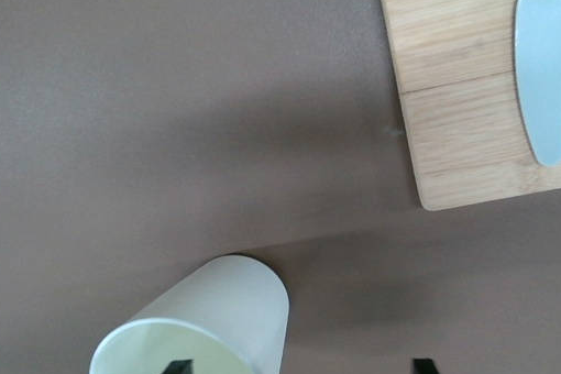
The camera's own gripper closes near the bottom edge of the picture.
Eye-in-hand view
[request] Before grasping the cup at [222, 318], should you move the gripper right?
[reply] Nope
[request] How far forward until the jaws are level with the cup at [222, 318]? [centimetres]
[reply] 1.1cm forward.
